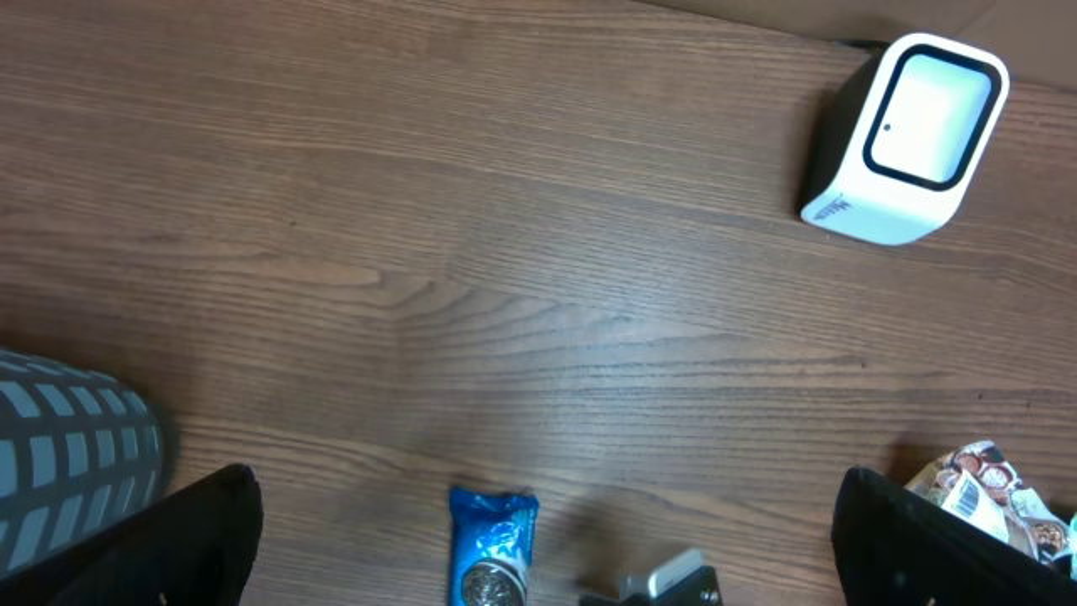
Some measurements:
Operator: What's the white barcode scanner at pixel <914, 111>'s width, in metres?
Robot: 0.104
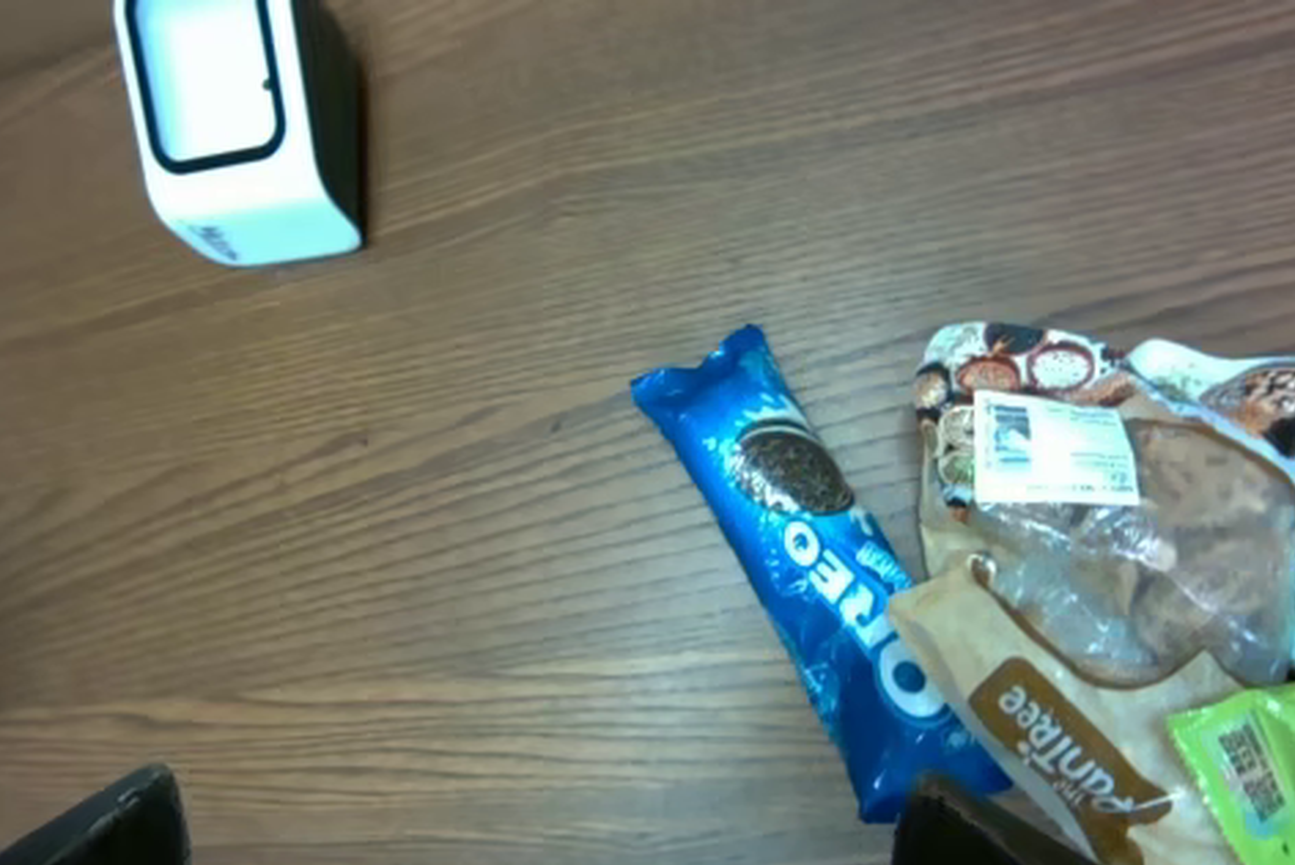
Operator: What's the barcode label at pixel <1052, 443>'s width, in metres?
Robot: 0.034
